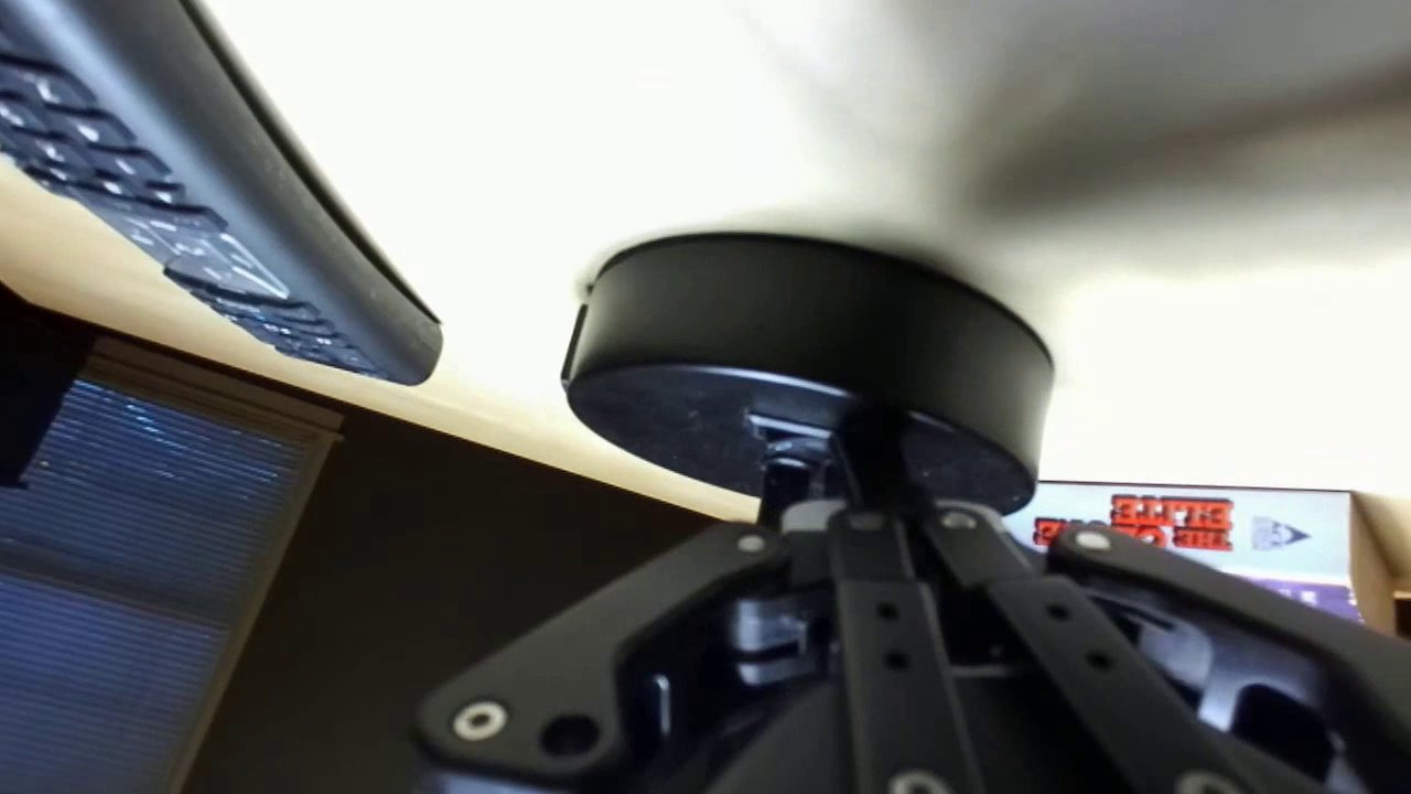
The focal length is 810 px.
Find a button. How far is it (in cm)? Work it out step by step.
Location: (95, 130)
Edge pixels: (54, 124), (132, 135)
Apparent size = √((132 - 54)² + (135 - 124)²) = 79 px
True size ≈ 1.3 cm
Depth = focal length × true size / apparent size = 810 × 1.3 / 79 = 13.3 cm
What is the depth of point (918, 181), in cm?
13.0
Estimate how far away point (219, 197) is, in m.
0.154
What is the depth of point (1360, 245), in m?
0.117
